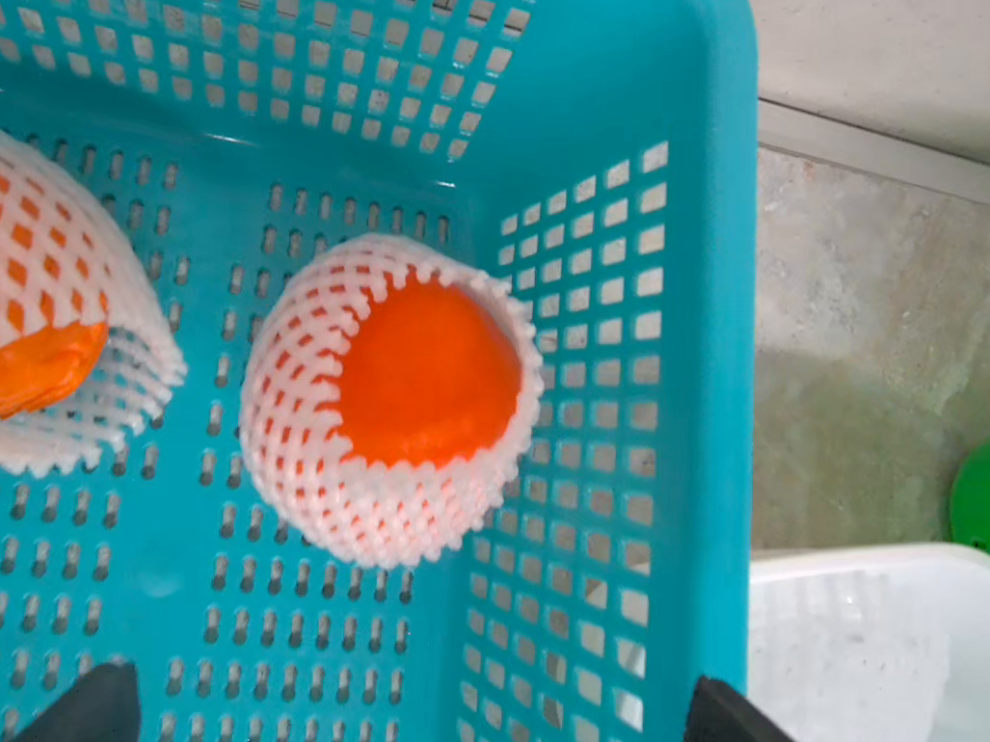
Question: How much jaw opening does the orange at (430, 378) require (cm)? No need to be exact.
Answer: Around 4 cm across.

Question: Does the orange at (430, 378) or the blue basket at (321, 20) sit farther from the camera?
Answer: The blue basket, it's more distant.

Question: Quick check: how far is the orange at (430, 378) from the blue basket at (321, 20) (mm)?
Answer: It's about 103 mm.

